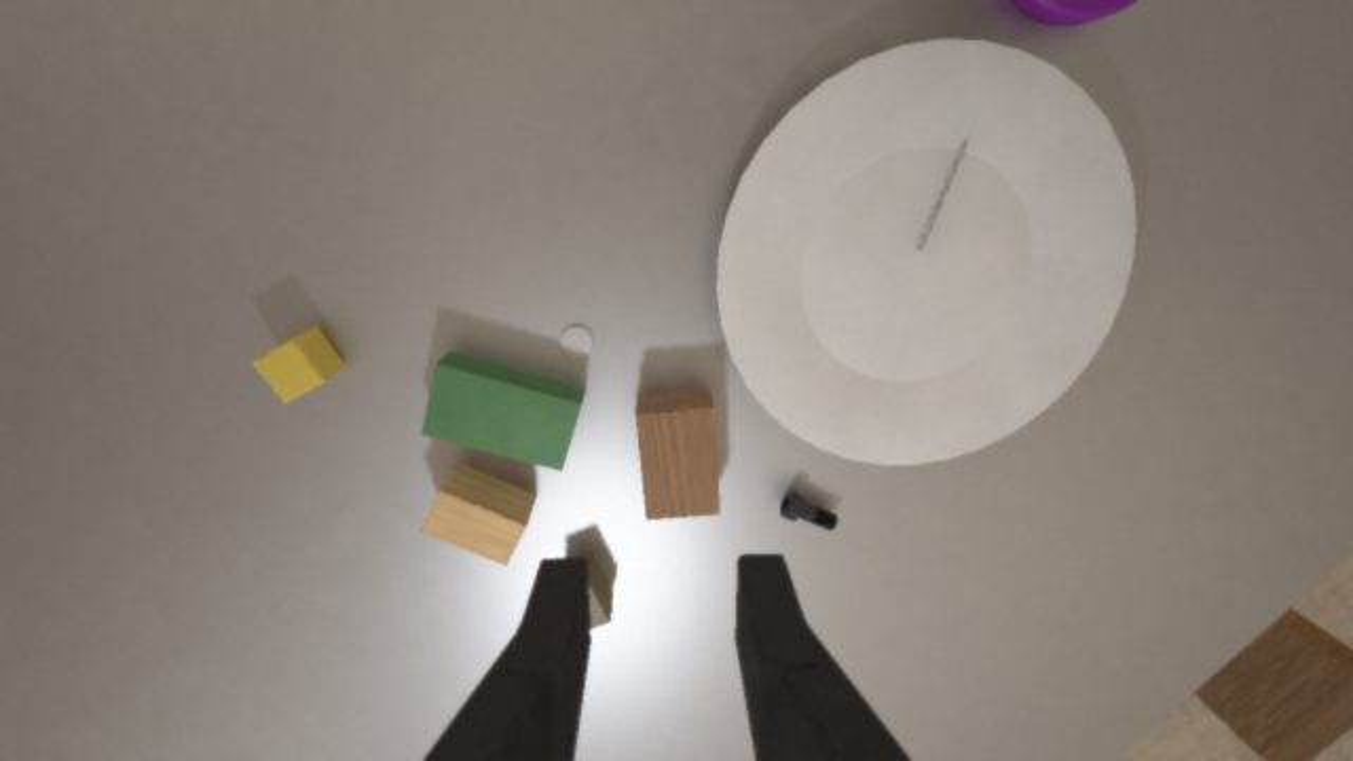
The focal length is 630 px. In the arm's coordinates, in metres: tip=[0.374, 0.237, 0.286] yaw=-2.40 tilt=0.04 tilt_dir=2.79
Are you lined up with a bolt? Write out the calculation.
Bolt: pixel (806, 510)
Where the gripper would land: (652, 315)
Gap right in the picture ≈ 0.096 m
Gap up in the picture ≈ -0.127 m
Picture right, in the arm's axes = (cos(yaw), sin(yaw)) = (cos(-2.40), sin(-2.40)) = (-0.737, -0.675)
Picture up, in the arm's axes = (-sin(yaw), cos(yaw)) = (0.675, -0.737)
Move = gap right × picture right + gap up × picture up = 0.096 × (-0.737, -0.675) + (-0.127) × (0.675, -0.737) = (-0.156, 0.029) m
Target = tip + move = (0.374, 0.237) + (-0.156, 0.029) = (0.218, 0.266) m
Distance to move = √((-0.156)² + 0.029²) = 0.159 m
Lined up (within 0.02 m)? 0.159 ≥ 0.02, so no
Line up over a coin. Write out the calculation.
Coin: pixel (576, 341)
Where the gripper would land: (652, 315)
Gap right in the picture ≈ -0.047 m
Gap up in the picture ≈ -0.015 m
Picture right, in the arm's axes = (cos(yaw), sin(yaw)) = (cos(-2.40), sin(-2.40)) = (-0.737, -0.675)
Picture up, in the arm's axes = (-sin(yaw), cos(yaw)) = (0.675, -0.737)
Move = gap right × picture right + gap up × picture up = -0.047 × (-0.737, -0.675) + (-0.015) × (0.675, -0.737) = (0.025, 0.043) m
Target = tip + move = (0.374, 0.237) + (0.025, 0.043) = (0.399, 0.280) m
Distance to move = √(0.025² + 0.043²) = 0.050 m
Lined up already (within 0.02 m)? 0.050 ≥ 0.02, so no
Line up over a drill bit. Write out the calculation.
Drill bit: pixel (939, 201)
Where the gripper would land: (652, 315)
Gap right in the picture ≈ 0.161 m
Gap up in the picture ≈ 0.064 m
Picture right, in the arm's axes = (cos(yaw), sin(yaw)) = (cos(-2.40), sin(-2.40)) = (-0.737, -0.675)
Picture up, in the arm's axes = (-sin(yaw), cos(yaw)) = (0.675, -0.737)
Move = gap right × picture right + gap up × picture up = 0.161 × (-0.737, -0.675) + 0.064 × (0.675, -0.737) = (-0.075, -0.156) m
Target = tip + move = (0.374, 0.237) + (-0.075, -0.156) = (0.299, 0.081) m
Distance to move = √((-0.075)² + (-0.156)²) = 0.173 m
Lined up already (within 0.02 m)? 0.173 ≥ 0.02, so no
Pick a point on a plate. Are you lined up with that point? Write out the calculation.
Plate: pixel (943, 309)
Where the gripper would land: (652, 315)
Gap right in the picture ≈ 0.174 m
Gap up in the picture ≈ 0.002 m
Picture right, in the arm's axes = (cos(yaw), sin(yaw)) = (cos(-2.40), sin(-2.40)) = (-0.737, -0.675)
Picture up, in the arm's axes = (-sin(yaw), cos(yaw)) = (0.675, -0.737)
Move = gap right × picture right + gap up × picture up = 0.174 × (-0.737, -0.675) + 0.002 × (0.675, -0.737) = (-0.127, -0.119) m
Target = tip + move = (0.374, 0.237) + (-0.127, -0.119) = (0.247, 0.118) m
Distance to move = √((-0.127)² + (-0.119)²) = 0.174 m
Lined up (within 0.02 m)? 0.174 ≥ 0.02, so no
